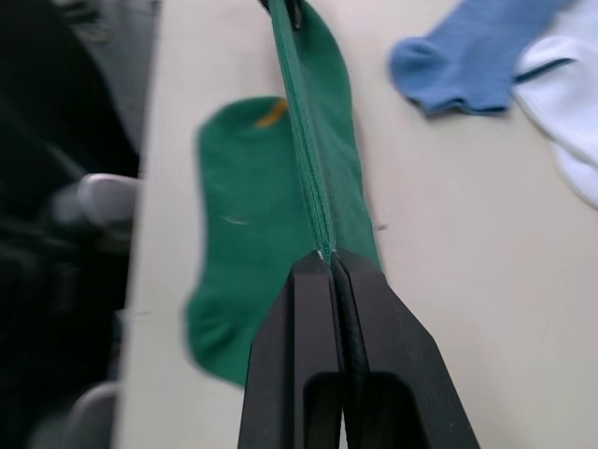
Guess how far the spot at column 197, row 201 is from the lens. It's about 25.4 cm away.
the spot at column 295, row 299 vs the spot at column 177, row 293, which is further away The spot at column 177, row 293.
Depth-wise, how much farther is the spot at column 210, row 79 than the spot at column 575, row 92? About 5.4 cm.
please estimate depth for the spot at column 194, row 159 That's 26.9 cm.
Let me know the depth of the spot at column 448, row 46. 27.4 cm, roughly.
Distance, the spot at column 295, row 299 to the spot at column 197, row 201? The distance is about 19.9 cm.
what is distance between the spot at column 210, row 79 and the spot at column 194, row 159 Straight line: 7.8 cm.
